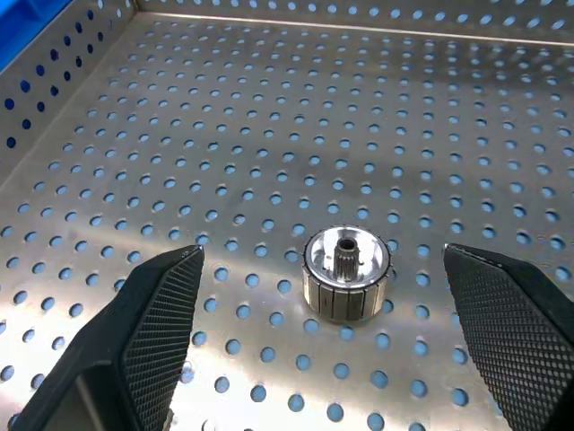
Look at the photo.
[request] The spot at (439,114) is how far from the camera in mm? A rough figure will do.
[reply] Somewhere near 238 mm.
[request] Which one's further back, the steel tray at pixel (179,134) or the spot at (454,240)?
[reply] The steel tray at pixel (179,134), by depth.
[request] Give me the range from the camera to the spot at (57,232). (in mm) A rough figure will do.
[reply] Looks like 199 mm.
